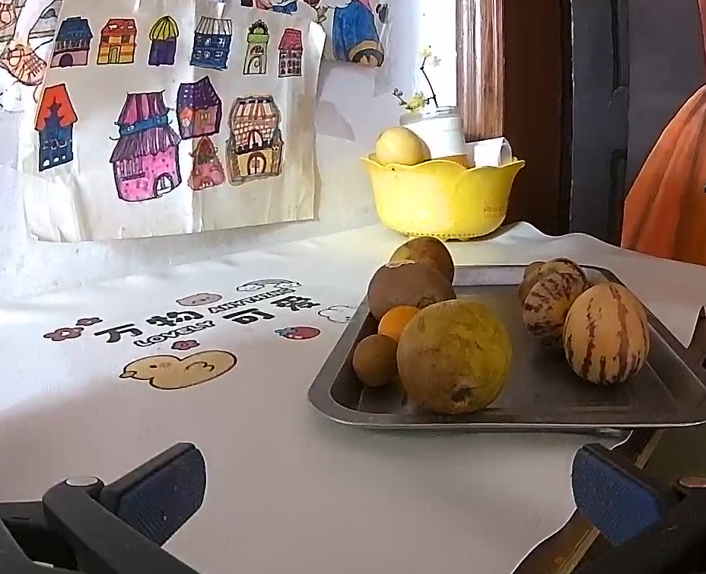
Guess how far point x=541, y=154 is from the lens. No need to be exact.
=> It's about 34 in away.
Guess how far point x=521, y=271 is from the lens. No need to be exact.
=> It's about 19 in away.
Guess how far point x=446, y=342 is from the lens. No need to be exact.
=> It's about 9 in away.
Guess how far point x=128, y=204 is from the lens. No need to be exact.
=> It's about 21 in away.
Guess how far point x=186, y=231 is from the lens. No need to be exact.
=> It's about 23 in away.
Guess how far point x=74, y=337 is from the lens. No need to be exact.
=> It's about 15 in away.
